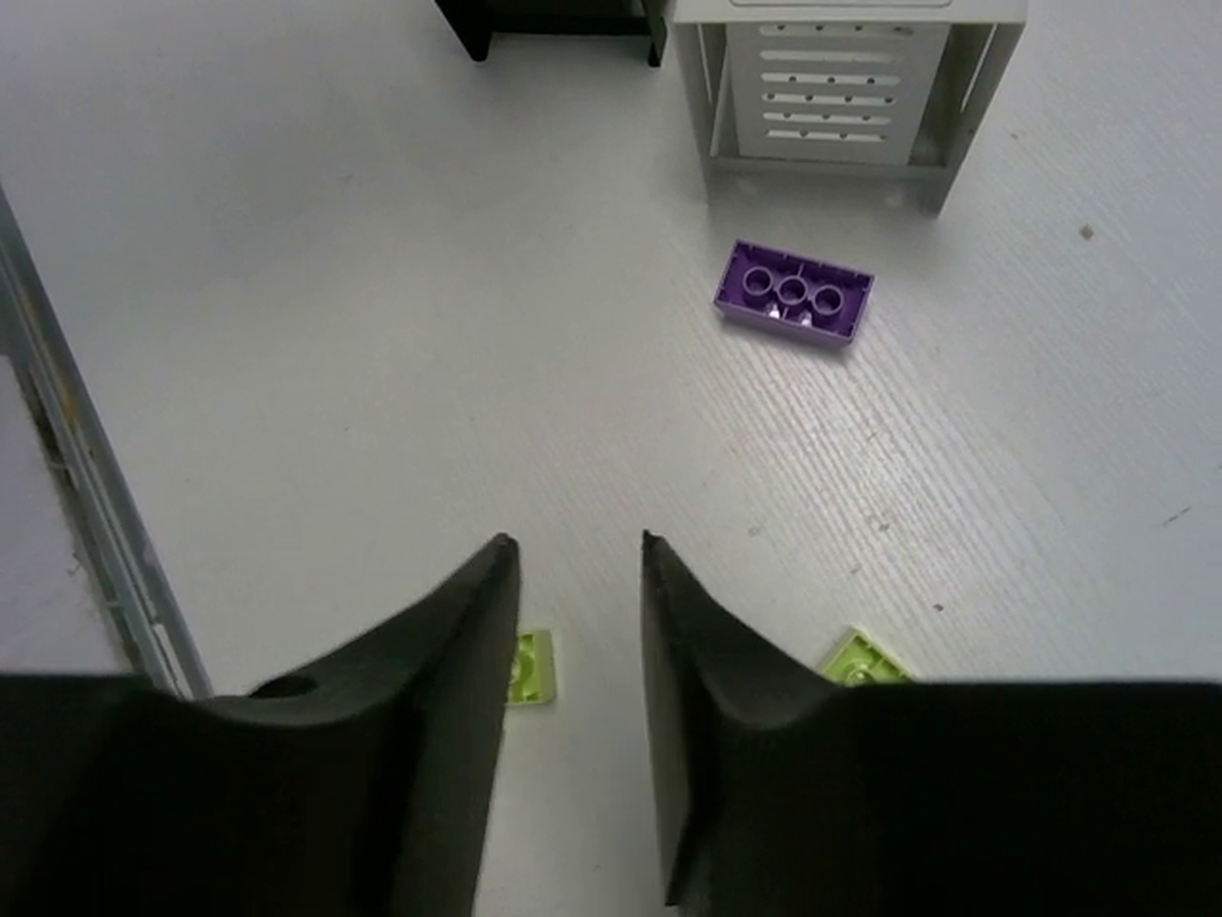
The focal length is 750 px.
> The purple lego located at (787,295): how wide in inches?
1.4 inches, roughly.
> how long is the purple lego located at (787,295)
I need it in inches.
around 2.5 inches
